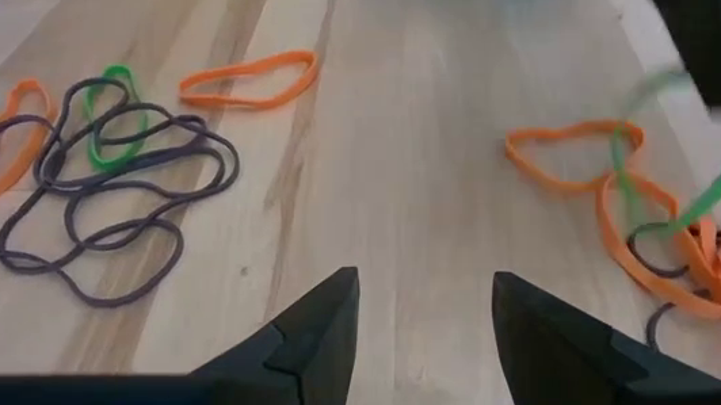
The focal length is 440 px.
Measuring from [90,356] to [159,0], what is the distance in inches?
9.61

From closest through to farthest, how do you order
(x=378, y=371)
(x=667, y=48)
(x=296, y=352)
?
(x=296, y=352) < (x=378, y=371) < (x=667, y=48)

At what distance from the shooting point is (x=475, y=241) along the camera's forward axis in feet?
0.600

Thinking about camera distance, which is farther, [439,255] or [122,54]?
[122,54]

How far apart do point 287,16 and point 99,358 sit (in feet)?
0.732

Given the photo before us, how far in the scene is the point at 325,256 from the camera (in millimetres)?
182

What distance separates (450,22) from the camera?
0.280 m

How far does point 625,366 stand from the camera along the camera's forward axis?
5.9 cm

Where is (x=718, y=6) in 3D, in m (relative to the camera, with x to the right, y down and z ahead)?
(0.111, -0.061, 0.129)

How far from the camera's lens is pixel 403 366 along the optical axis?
15.4cm

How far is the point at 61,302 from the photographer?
6.89 inches

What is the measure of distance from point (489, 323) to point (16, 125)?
25.1cm

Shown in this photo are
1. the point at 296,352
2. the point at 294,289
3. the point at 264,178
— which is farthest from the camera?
the point at 264,178

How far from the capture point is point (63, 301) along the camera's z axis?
0.175 meters

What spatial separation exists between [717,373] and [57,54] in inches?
14.29

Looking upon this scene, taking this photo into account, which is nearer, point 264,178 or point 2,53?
point 264,178

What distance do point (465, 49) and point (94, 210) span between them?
21.4cm

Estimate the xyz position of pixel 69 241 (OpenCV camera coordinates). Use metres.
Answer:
(-0.122, 0.017, 0.192)

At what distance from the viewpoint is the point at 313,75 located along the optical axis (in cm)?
25.1

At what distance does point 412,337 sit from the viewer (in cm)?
16.0

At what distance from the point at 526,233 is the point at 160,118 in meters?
0.191

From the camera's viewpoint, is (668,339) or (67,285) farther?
(67,285)

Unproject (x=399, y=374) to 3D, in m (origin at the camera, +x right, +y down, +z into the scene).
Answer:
(0.014, 0.060, 0.152)
